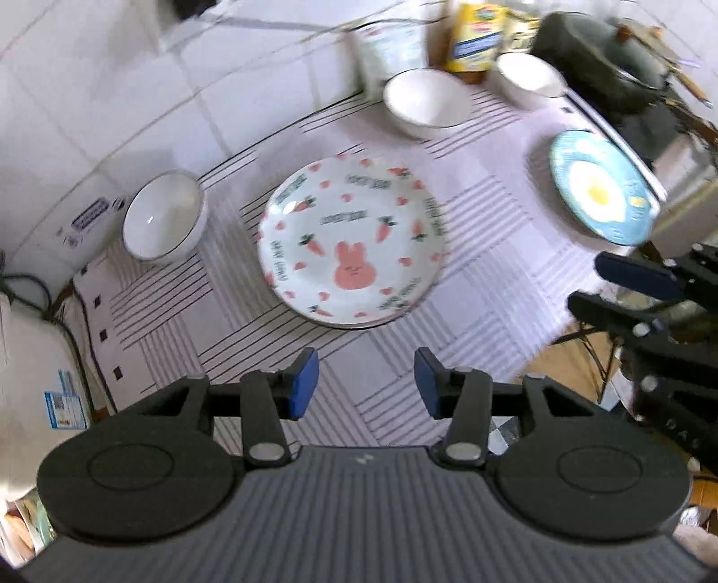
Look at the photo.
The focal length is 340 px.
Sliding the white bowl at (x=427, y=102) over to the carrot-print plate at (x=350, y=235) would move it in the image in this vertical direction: down.
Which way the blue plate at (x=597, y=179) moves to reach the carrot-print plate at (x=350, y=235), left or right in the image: left.
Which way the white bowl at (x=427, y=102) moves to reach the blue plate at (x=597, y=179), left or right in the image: right.
